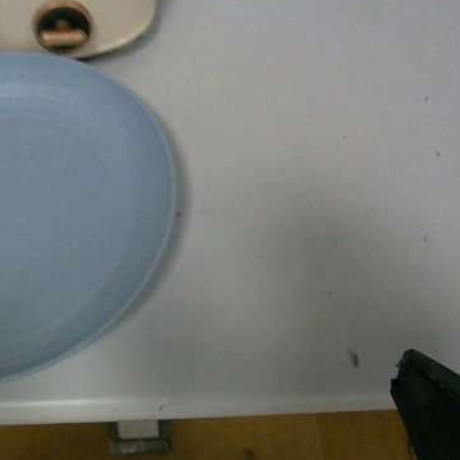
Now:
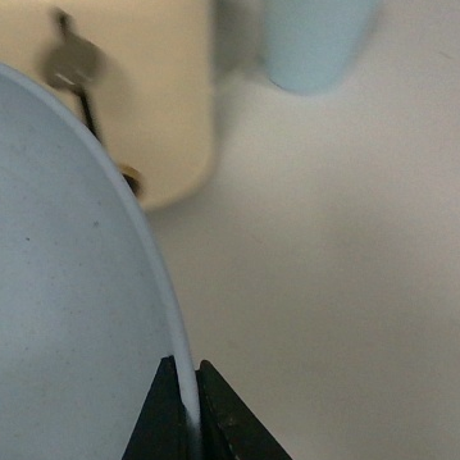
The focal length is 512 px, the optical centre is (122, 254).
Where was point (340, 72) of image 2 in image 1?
out of view
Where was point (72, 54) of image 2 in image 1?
out of view
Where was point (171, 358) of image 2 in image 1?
on the gripper
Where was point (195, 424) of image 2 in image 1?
on the gripper
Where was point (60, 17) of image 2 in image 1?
out of view
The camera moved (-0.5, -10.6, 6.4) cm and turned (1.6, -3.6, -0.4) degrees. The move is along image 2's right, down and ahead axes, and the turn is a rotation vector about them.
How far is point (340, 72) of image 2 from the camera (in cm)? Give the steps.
Same point in image 1: out of view, so can't triangulate
Estimated depth: about 34.2 cm
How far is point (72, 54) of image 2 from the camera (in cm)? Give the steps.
Same point in image 1: out of view, so can't triangulate
Estimated depth: about 18.9 cm
